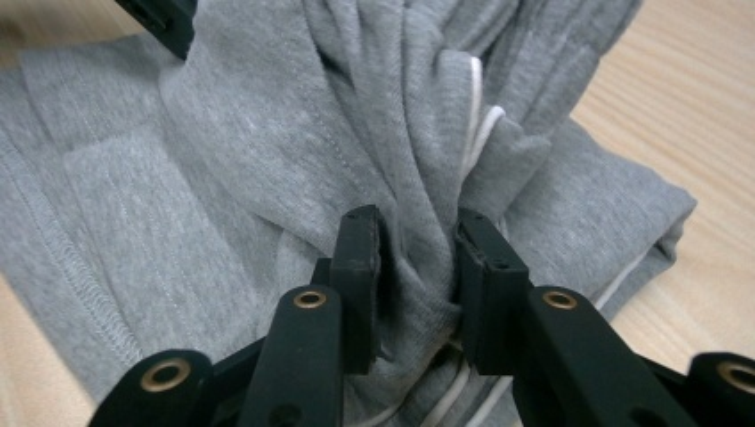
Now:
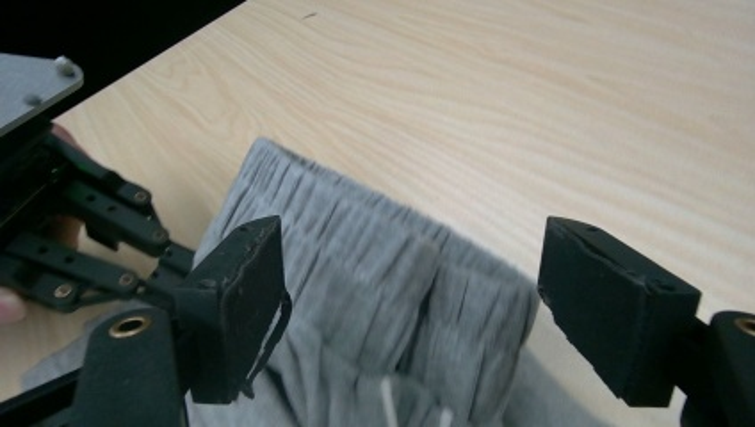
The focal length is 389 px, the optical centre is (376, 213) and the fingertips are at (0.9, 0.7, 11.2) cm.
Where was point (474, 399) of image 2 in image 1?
[536, 100]
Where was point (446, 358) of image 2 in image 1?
[514, 57]
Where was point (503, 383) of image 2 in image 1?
[574, 88]
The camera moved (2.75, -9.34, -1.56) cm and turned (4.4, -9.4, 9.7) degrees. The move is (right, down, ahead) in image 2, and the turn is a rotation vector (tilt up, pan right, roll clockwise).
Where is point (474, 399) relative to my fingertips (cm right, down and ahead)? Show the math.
In image 1: (536, 100)
Lens distortion: small
With the camera's turn undone = (536, 100) rotated by (-4.4, 9.4, -9.7) degrees = (591, 92)
Parallax in y = 92 − 399 = -307 px
Pixels from centre = 92 − 213 = -121 px
Depth = (focal length × move down − pixels from centre × move ahead) / parallax = (389 × (-9.34) − (-121) × (-1.56)) / (-307) = (-3633.26 − 188.76) / (-307) = -3822.02 / (-307) = 12.4 cm
Right of the camera = (x − centre x) × depth / focal length = (474 − 376) × 12.4 / 389 = 3.1 cm
Down from the camera = (y − centre y) × depth / focal length = (399 − 213) × 12.4 / 389 = 5.9 cm
Offset = (right, down, depth) − fingertips = (3.1, 5.9, 12.4) − (0.9, 0.7, 11.2) = (2.2, 5.2, 1.2) cm
Between the fingers? no
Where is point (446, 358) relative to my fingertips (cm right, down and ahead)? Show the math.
In image 1: (514, 57)
Lens distortion: small
With the camera's turn undone = (514, 57) rotated by (-4.4, 9.4, -9.7) degrees = (557, 54)
Parallax in y = 54 − 358 = -304 px
Pixels from centre = 54 − 213 = -159 px
Depth = (focal length × move down − pixels from centre × move ahead) / parallax = (389 × (-9.34) − (-159) × (-1.56)) / (-304) = (-3633.26 − 248.04) / (-304) = -3881.3 / (-304) = 12.8 cm
Right of the camera = (x − centre x) × depth / focal length = (446 − 376) × 12.8 / 389 = 2.3 cm
Down from the camera = (y − centre y) × depth / focal length = (358 − 213) × 12.8 / 389 = 4.8 cm
Offset = (right, down, depth) − fingertips = (2.3, 4.8, 12.8) − (0.9, 0.7, 11.2) = (1.4, 4.1, 1.6) cm
Between the fingers? no
